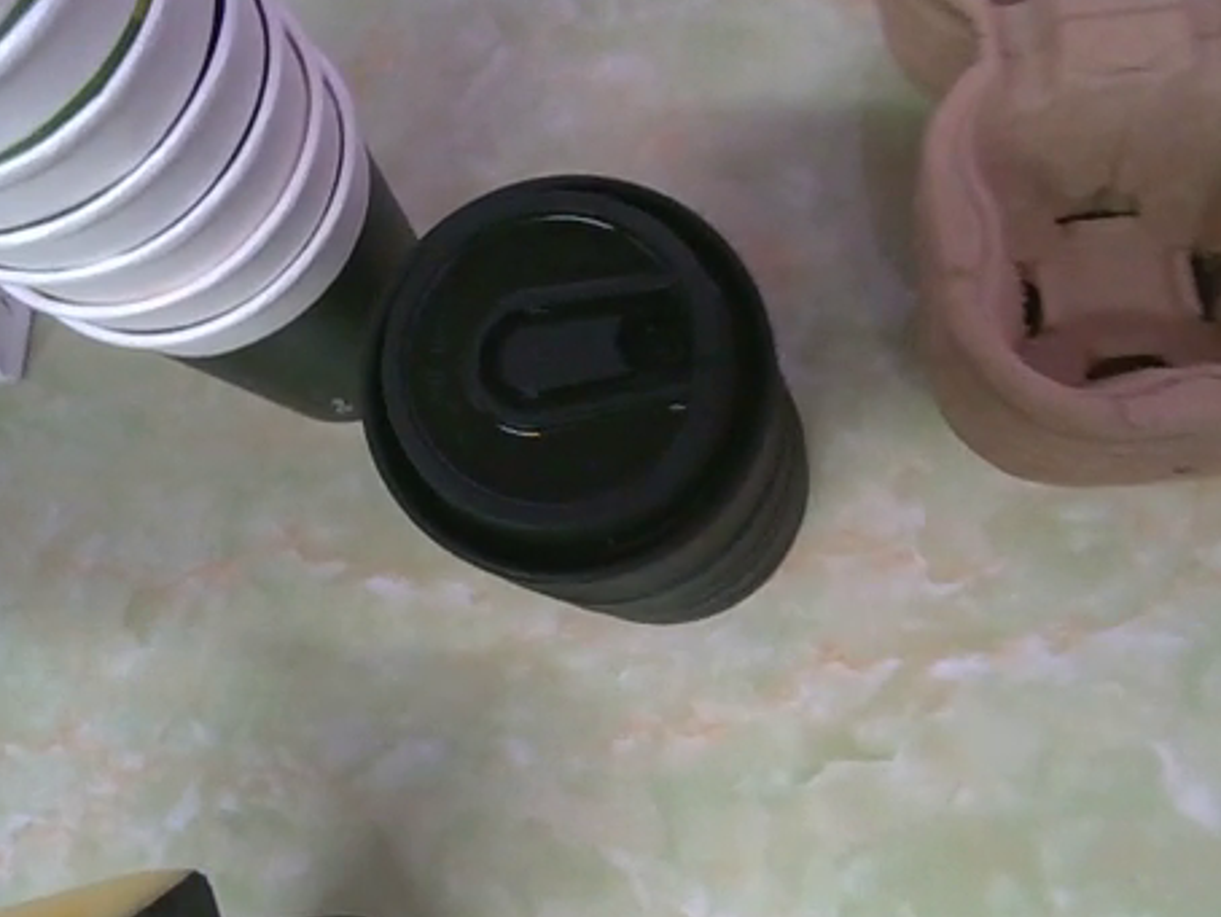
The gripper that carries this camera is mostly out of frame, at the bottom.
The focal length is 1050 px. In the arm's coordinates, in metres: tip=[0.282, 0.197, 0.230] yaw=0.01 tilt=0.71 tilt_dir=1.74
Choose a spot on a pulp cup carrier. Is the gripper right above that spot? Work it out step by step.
Pulp cup carrier: pixel (1141, 205)
Going straight down, the gripper lands at: (839, 820)
Error right in the image ≈ 0.093 m
Error up in the image ≈ 0.162 m
Image right, in the arm's axes = (cos(yaw), sin(yaw)) = (cos(0.01), sin(0.01)) = (1.000, 0.010)
Image up, in the arm's axes = (-sin(yaw), cos(yaw)) = (-0.010, 1.000)
Move = error right × image right + error up × image up = 0.093 × (1.000, 0.010) + 0.162 × (-0.010, 1.000) = (0.091, 0.163) m
Goal = tip + move = (0.282, 0.197) + (0.091, 0.163) = (0.373, 0.360) m
Length of the move = √(0.091² + 0.163²) = 0.187 m
Lined up (within 0.02 m)? 0.187 ≥ 0.02, so no
